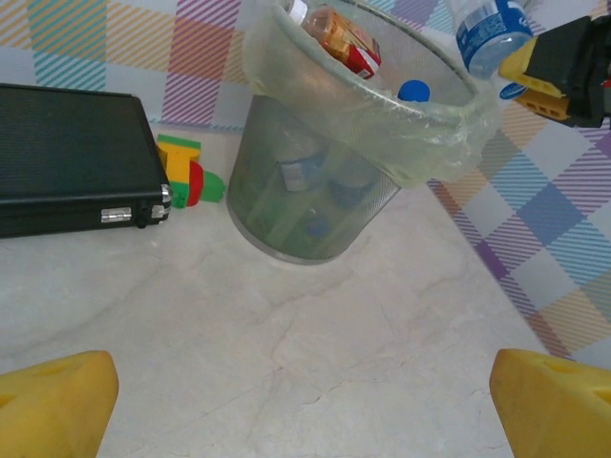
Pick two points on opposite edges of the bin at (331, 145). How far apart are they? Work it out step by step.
True size ≈ 36.5 cm
Edges: (259, 247), (410, 28)
Size in pixels = √((410 − 259)² + (247 − 28)²) = 266 px
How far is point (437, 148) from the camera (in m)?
0.355
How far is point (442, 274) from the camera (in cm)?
65.6
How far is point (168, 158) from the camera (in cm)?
52.9
